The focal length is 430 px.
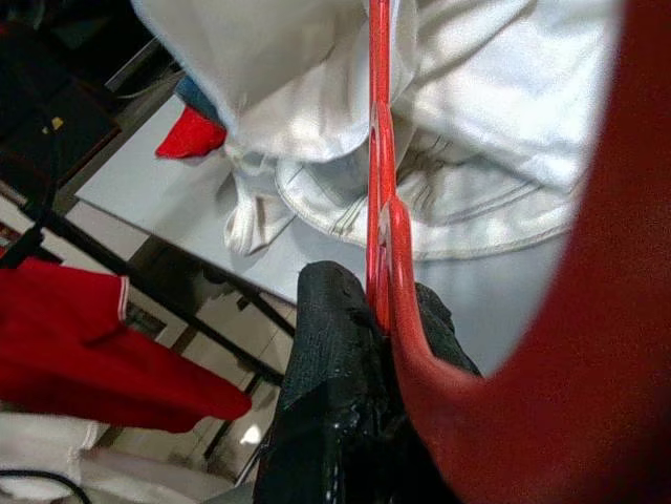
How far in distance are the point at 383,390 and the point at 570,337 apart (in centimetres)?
3.0

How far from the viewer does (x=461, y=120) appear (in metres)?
0.199

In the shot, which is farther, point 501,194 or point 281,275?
point 281,275

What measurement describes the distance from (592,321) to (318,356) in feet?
0.134

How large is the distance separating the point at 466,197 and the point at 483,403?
18.7 cm

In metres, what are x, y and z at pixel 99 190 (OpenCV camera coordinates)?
(-0.346, -0.090, 0.619)

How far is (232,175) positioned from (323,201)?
0.184 metres

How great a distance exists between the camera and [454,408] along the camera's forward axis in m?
0.065

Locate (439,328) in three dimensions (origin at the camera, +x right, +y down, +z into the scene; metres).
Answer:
(0.017, 0.013, 0.072)

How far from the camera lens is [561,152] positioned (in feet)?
0.635

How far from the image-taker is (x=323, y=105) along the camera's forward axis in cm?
21.6

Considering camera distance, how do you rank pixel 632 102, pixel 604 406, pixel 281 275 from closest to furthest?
pixel 604 406 < pixel 632 102 < pixel 281 275

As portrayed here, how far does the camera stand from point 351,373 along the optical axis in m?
0.063

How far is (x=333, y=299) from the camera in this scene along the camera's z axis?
75 mm

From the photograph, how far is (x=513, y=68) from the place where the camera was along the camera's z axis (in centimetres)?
18.8

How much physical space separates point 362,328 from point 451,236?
171 mm

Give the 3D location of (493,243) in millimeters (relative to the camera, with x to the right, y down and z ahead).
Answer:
(79, -5, 215)

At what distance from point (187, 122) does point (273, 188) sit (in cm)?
31.8

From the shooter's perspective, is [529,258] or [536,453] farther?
[529,258]

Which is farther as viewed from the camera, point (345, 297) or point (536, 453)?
point (345, 297)

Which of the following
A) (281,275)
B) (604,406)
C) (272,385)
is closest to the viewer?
(604,406)

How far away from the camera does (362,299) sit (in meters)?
0.078

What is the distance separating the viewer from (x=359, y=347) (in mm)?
66
